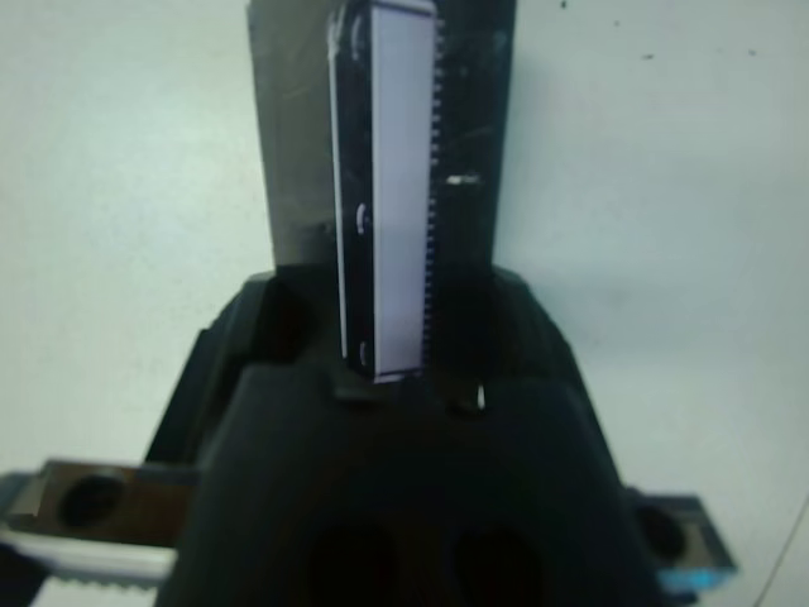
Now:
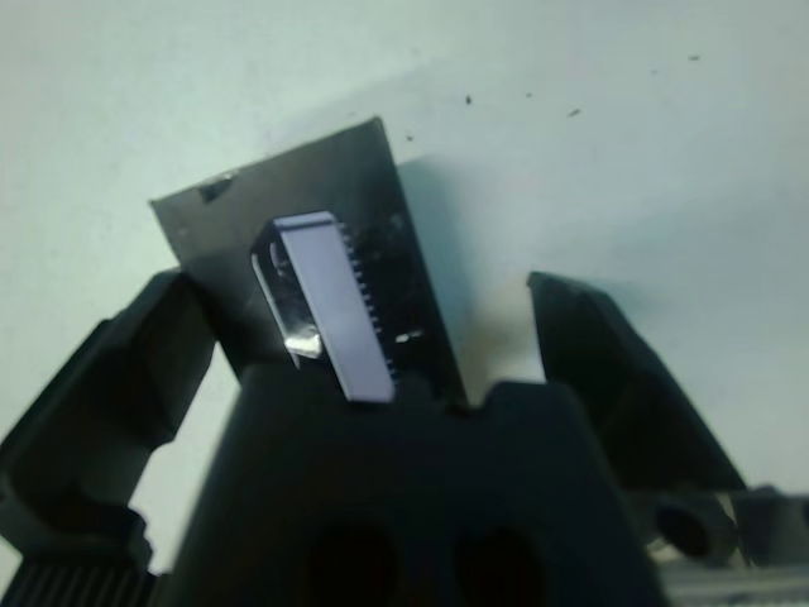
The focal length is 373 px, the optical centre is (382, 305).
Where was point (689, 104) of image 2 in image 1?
[739, 82]
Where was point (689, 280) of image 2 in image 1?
[690, 238]
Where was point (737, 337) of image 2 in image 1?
[710, 301]
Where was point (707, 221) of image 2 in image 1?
[721, 191]
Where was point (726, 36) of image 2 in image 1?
[781, 40]
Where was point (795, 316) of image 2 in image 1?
[758, 298]
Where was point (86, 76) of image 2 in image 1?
out of view
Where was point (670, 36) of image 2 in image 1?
[742, 19]
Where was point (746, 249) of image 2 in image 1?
[741, 227]
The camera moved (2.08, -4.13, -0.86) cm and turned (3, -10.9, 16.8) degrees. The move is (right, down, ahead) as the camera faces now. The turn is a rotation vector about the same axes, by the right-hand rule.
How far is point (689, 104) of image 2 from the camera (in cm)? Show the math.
In image 1: (739, 82)
Lens distortion: too large to triangulate
Estimated depth ≈ 10.8 cm
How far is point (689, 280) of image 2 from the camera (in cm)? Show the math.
In image 1: (690, 238)
Lens distortion: small
Without the rotation = (690, 238) rotated by (-3, 10.9, -16.8) degrees = (787, 134)
Shift in y = 134 − 280 = -146 px
Pixels from centre = 134 − 305 = -171 px
Depth = (focal length × move down − pixels from centre × move ahead) / shift = (373 × (-4.13) − (-171) × (-0.86)) / (-146) = (-1540.49 − 147.06) / (-146) = -1687.55 / (-146) = 11.6 cm
